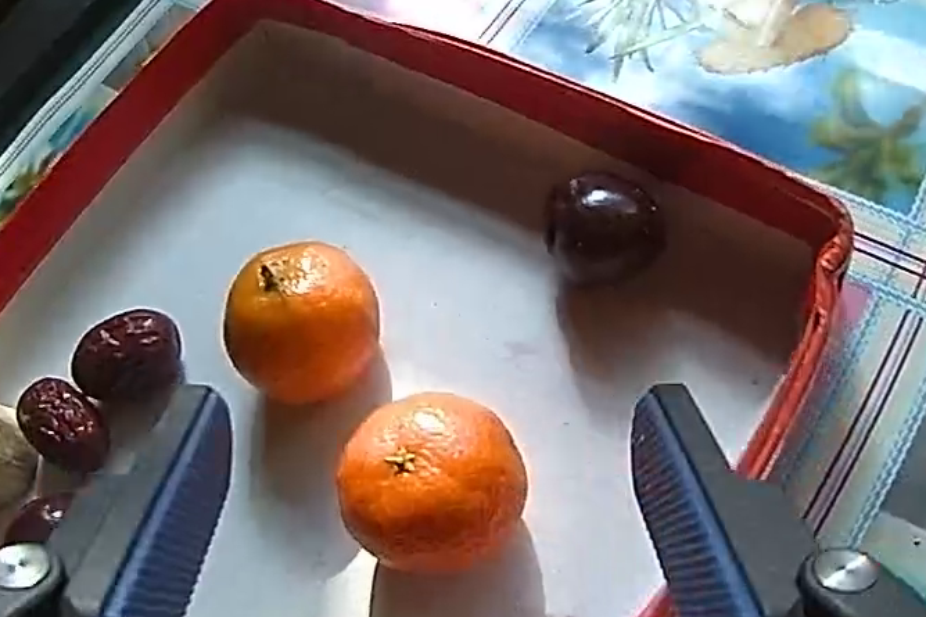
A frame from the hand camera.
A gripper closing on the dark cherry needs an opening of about 2.5 centimetres.
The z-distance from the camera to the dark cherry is 17.9 centimetres.
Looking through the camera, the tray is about 15.2 centimetres away.
